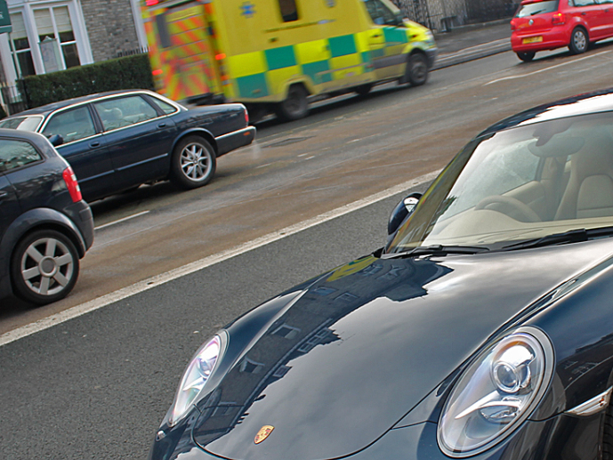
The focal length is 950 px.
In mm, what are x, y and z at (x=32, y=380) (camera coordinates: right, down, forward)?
(-1787, 990, 6420)

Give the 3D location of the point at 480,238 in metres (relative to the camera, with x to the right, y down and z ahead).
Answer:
(0.72, 0.04, 3.89)

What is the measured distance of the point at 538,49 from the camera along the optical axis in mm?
24739

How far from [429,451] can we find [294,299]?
1.41m

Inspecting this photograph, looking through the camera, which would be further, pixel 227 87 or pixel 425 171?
pixel 227 87

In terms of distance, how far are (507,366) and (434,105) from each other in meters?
15.9

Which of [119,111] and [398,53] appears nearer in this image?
[119,111]

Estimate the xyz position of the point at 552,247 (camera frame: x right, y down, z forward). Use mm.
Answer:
(931, 66, 3557)

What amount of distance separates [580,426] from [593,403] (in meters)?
0.09

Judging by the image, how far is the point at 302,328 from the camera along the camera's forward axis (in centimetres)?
363

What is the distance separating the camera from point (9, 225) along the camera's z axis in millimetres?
8450

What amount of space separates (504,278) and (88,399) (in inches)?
128

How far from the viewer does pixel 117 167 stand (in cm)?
1348

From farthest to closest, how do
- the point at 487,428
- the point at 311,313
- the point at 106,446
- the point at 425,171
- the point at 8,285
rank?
the point at 425,171, the point at 8,285, the point at 106,446, the point at 311,313, the point at 487,428

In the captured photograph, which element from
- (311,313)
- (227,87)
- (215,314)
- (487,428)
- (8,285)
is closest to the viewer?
(487,428)

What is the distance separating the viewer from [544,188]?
4005 millimetres

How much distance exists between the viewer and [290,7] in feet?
68.2

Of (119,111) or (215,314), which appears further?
(119,111)

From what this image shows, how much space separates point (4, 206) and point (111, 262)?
161cm

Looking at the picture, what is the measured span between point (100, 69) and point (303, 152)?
13.6 metres

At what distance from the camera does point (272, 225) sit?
9984 mm

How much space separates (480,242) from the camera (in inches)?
152

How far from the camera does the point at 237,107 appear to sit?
15.2 metres
